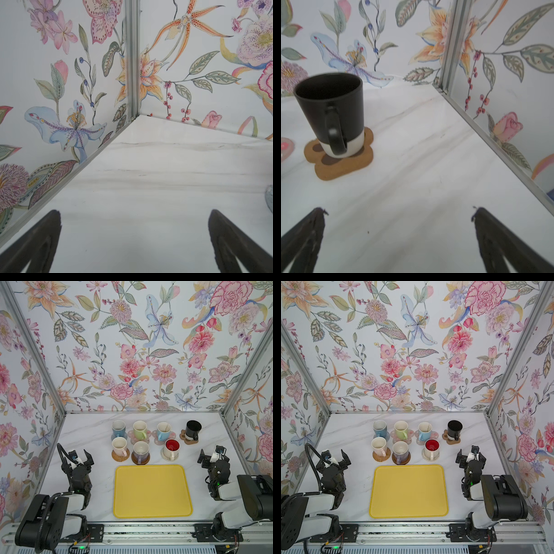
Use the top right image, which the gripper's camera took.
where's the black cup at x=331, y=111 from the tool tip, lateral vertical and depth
Left 3.0 inches, then up 0.9 inches, then forward 4.3 inches.
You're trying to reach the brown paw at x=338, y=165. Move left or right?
Left.
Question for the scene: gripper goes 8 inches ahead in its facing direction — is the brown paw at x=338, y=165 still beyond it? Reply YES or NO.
NO.
